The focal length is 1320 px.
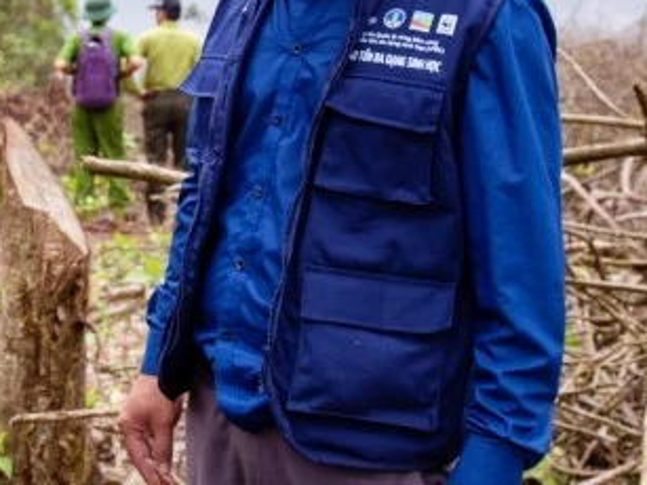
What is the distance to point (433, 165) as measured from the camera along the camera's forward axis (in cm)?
194

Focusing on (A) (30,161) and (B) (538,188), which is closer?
(B) (538,188)

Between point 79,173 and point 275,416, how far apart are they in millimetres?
9809

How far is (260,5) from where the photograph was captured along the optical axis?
86.3 inches

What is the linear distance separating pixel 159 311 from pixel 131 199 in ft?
30.1

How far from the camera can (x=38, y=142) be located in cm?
1358

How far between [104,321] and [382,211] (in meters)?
3.86

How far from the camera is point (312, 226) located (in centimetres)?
200

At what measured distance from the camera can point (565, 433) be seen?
168 inches

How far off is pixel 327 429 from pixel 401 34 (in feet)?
1.94

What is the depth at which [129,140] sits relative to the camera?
47.7 ft

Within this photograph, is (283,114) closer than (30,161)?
Yes

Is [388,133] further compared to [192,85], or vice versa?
[192,85]

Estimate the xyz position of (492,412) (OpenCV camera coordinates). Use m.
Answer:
(0.23, 0.24, 1.93)

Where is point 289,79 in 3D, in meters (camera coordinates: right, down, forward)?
(-0.05, -0.26, 2.09)

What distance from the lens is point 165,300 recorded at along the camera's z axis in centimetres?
233

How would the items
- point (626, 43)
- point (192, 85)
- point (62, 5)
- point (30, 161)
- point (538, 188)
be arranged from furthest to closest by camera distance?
point (62, 5) > point (626, 43) > point (30, 161) > point (192, 85) > point (538, 188)

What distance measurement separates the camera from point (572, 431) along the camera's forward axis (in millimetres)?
4233

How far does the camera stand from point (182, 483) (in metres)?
3.92

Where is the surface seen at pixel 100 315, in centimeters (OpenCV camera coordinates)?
(-103, 34, 610)

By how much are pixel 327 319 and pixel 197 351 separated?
1.19 feet

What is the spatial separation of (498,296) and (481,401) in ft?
0.50

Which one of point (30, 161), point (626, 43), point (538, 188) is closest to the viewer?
point (538, 188)
